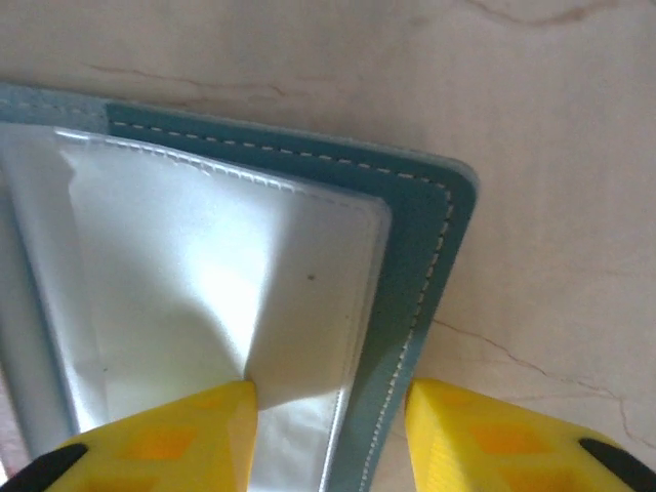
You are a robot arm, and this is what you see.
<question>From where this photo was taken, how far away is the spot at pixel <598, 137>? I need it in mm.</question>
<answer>~69 millimeters</answer>
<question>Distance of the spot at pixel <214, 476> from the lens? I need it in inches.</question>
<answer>~2.5 inches</answer>
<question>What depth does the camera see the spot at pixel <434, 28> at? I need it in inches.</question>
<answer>~2.4 inches</answer>
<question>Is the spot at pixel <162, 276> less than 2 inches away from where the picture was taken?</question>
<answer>nope</answer>
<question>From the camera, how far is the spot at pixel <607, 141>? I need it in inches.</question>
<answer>~2.7 inches</answer>
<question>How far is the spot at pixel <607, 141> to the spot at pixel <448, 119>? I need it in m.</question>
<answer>~0.029 meters</answer>
